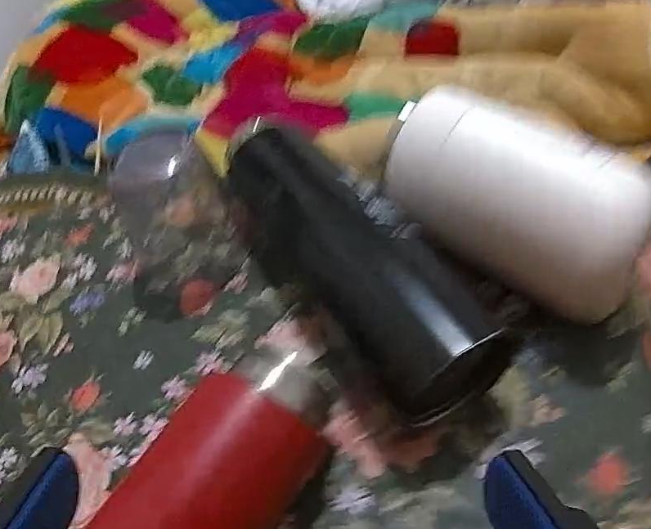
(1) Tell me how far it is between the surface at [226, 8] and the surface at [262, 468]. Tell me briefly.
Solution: Around 93.0 cm.
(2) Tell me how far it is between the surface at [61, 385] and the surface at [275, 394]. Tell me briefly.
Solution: Around 16.2 cm.
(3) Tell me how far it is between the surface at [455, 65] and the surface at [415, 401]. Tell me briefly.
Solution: Around 53.4 cm.
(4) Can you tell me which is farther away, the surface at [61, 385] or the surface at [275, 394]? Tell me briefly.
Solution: The surface at [61, 385], it's more distant.
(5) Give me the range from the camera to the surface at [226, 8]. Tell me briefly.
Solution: 88.2 cm from the camera.
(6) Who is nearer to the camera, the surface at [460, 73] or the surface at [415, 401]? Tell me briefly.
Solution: The surface at [415, 401] is closer to the camera.
